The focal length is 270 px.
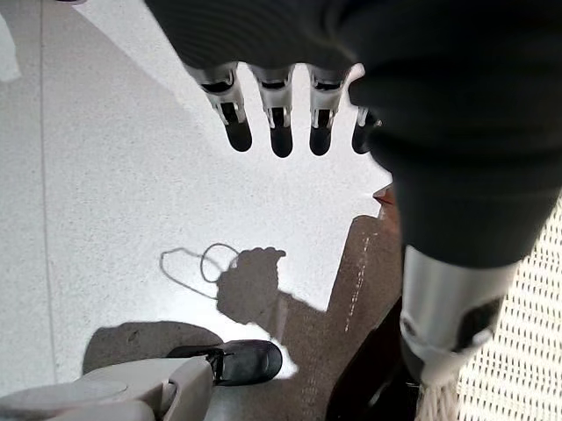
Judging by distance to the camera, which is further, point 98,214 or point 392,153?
point 98,214

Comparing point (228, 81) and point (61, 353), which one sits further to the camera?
point (61, 353)

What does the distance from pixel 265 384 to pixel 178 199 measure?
15.24 inches

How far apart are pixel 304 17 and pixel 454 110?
0.127 feet

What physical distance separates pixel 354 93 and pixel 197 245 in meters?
0.513

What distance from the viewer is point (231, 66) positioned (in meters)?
0.105

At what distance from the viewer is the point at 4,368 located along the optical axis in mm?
428

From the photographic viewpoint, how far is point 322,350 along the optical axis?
530mm

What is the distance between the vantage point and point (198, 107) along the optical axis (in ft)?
2.005

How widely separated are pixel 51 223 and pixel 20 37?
1.424 feet

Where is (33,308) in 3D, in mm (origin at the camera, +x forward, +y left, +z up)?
(458, 422, -137)

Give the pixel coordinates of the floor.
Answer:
(106, 176)

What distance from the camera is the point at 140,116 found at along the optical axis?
0.580 metres

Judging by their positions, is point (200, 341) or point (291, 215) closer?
point (200, 341)

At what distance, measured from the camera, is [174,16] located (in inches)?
2.70

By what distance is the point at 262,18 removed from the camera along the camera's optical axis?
65 mm

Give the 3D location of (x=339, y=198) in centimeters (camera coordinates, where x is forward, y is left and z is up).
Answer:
(62.1, -11.8, 6.3)

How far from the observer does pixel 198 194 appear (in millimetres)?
561
